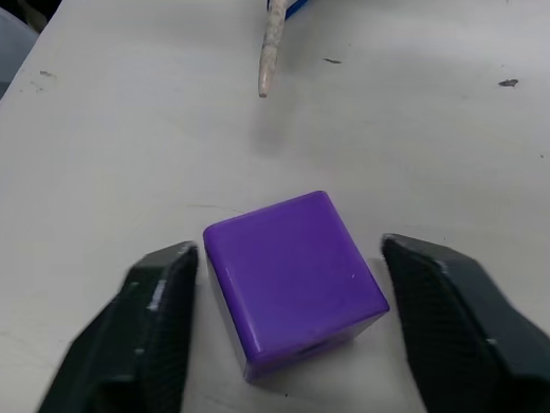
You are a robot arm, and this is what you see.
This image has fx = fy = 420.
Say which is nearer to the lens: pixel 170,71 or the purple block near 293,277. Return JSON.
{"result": "purple block near 293,277"}

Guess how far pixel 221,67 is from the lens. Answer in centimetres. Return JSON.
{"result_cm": 14.2}

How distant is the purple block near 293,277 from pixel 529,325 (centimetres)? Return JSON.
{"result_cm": 4.1}

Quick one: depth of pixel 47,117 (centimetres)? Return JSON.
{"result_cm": 12.9}

